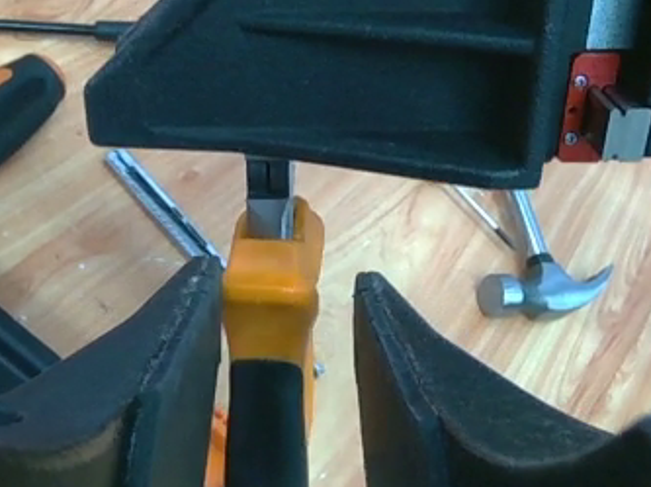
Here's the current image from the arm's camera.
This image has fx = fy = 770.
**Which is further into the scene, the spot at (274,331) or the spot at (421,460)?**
spot at (274,331)

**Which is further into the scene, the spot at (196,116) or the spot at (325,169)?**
spot at (325,169)

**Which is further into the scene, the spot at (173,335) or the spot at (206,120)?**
spot at (206,120)

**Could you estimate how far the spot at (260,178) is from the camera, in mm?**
149

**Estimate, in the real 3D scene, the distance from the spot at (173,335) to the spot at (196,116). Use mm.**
48

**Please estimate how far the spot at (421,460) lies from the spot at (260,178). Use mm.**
89

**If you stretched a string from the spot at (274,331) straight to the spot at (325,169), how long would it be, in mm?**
220

